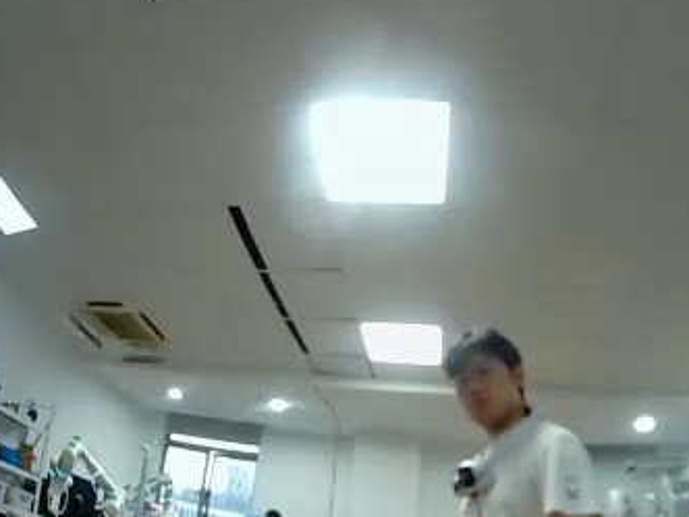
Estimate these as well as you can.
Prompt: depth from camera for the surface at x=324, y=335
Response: Approximately 11.2 feet

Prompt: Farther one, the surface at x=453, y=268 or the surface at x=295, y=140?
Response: The surface at x=453, y=268

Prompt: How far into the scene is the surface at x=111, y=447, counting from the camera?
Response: Approximately 15.4 feet

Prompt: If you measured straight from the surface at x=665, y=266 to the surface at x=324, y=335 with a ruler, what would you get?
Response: Approximately 8.1 feet

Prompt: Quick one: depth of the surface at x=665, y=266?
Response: Approximately 6.8 feet

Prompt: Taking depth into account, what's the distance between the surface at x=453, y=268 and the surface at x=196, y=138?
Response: Approximately 5.3 feet

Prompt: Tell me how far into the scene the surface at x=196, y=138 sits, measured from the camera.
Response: Approximately 6.7 feet

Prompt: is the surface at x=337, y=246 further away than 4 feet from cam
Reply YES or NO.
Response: YES

